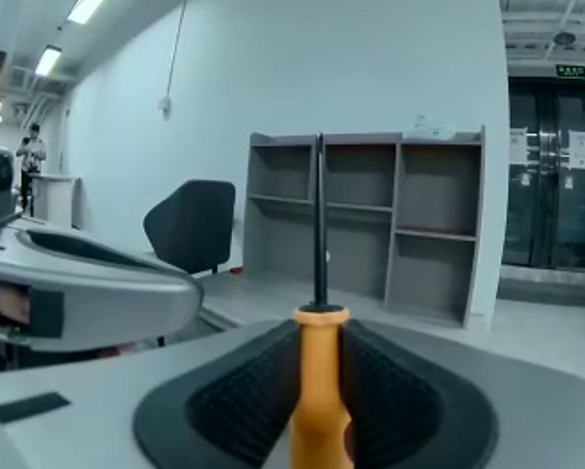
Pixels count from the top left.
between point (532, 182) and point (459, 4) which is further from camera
point (532, 182)
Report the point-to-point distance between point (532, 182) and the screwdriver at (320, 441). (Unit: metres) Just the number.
3.70
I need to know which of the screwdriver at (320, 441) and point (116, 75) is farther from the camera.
point (116, 75)
